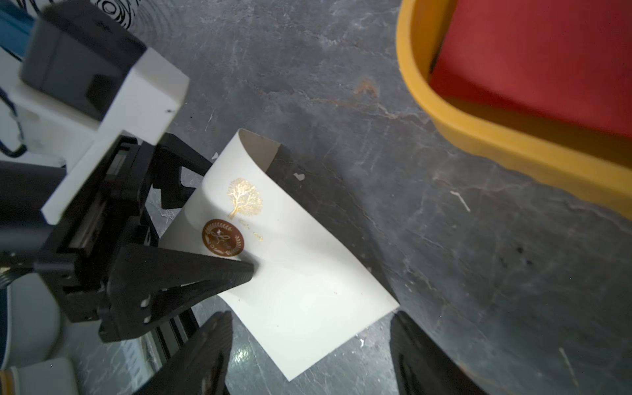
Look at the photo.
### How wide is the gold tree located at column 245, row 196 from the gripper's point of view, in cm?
2.1 cm

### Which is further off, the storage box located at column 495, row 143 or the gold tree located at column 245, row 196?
The gold tree

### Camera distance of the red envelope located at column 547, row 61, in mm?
97 mm

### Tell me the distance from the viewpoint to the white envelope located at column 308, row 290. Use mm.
155 mm

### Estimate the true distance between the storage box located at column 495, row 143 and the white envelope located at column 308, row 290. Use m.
0.129 m

